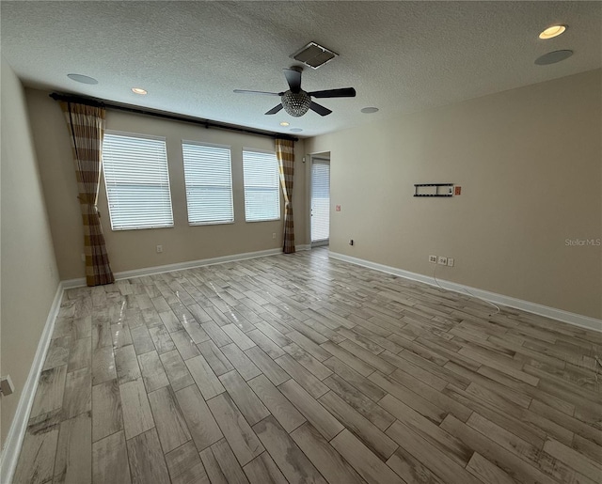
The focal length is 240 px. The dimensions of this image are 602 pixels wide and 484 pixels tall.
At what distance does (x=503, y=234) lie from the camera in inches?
118

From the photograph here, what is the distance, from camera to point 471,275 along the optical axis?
332cm

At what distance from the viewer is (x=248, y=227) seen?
5215 mm

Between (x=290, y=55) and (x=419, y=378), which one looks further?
(x=290, y=55)

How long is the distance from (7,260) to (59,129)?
260 centimetres

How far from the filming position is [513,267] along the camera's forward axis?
2971mm

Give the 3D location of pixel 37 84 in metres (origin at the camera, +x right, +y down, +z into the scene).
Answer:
(-3.10, -1.86, 2.88)

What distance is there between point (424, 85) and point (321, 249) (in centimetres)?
408

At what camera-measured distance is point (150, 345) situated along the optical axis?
7.33 ft

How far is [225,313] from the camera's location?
2.84 meters

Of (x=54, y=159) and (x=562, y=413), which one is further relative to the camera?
(x=54, y=159)

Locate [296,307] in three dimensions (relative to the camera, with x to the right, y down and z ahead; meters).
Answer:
(-0.05, 0.80, 2.97)

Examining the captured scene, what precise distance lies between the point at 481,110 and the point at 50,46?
4477mm

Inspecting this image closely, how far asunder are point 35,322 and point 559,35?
15.6 ft

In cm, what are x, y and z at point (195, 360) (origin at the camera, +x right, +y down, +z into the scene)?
(-88, 99, 204)

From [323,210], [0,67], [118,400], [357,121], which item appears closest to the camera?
[118,400]

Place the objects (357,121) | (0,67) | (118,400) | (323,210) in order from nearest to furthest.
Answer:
1. (118,400)
2. (0,67)
3. (357,121)
4. (323,210)

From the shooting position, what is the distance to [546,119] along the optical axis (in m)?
2.61

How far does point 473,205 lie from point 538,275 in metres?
1.07

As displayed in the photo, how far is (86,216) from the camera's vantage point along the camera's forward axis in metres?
3.46

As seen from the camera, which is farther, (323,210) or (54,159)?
(323,210)

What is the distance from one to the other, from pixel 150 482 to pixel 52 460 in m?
0.57

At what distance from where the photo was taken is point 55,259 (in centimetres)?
336
